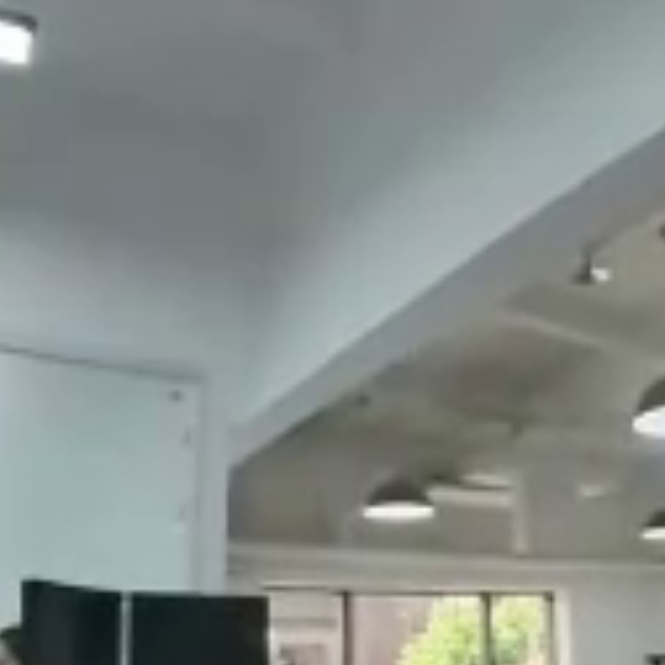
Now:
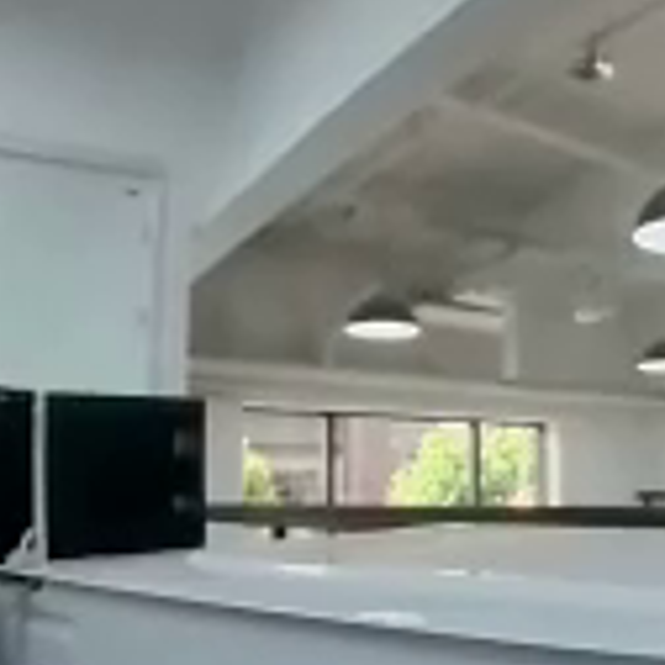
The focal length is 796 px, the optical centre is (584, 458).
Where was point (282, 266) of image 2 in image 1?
[301, 452]
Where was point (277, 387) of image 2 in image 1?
[295, 567]
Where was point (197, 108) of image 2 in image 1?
[235, 319]
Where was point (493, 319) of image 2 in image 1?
[501, 496]
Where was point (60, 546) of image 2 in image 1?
out of view
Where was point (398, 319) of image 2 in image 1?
[412, 500]
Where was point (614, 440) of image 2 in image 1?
[621, 606]
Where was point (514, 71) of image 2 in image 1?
[517, 271]
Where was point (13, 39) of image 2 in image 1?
[67, 253]
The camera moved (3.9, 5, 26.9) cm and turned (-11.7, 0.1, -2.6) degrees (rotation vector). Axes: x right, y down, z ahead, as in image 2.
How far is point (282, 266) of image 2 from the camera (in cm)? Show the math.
Match in image 1: (301, 452)
Lens distortion: too large to triangulate
Depth by eye ≈ 469.4 cm
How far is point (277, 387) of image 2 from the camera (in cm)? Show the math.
Match in image 1: (295, 567)
Lens distortion: too large to triangulate
Depth by eye ≈ 468.1 cm
